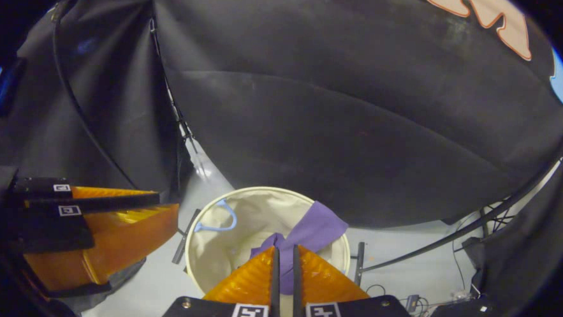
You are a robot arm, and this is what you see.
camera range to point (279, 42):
41 cm
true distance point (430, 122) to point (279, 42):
42 cm
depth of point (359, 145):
54 cm
